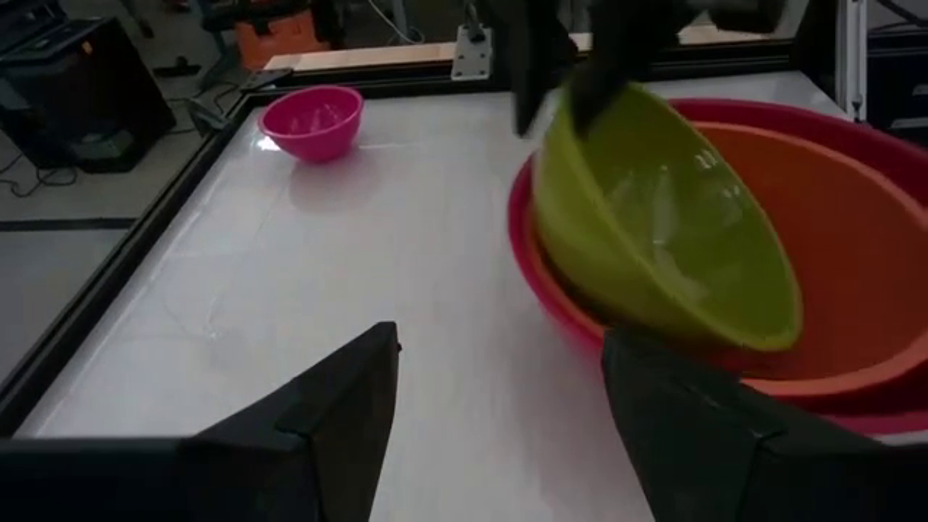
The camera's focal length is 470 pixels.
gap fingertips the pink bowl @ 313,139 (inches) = 17.6
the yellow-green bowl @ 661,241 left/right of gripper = right
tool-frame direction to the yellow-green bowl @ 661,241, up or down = down
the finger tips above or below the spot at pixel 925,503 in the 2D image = above
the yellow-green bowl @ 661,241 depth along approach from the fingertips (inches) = 7.6
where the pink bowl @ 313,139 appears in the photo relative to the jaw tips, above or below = above
